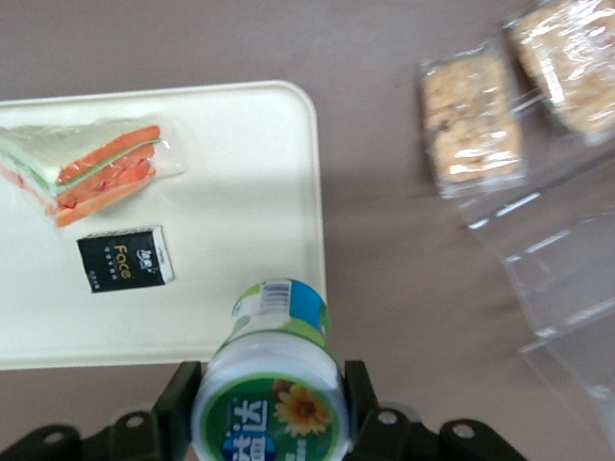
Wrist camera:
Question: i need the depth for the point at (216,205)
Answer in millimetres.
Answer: 385 millimetres.

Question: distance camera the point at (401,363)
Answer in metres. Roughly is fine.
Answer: 0.43 metres.

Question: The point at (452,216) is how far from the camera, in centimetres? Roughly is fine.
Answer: 38 centimetres.

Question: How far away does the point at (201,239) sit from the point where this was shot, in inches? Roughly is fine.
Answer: 16 inches.

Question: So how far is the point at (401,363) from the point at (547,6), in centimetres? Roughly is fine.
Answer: 34 centimetres.

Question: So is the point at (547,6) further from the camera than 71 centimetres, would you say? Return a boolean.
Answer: False

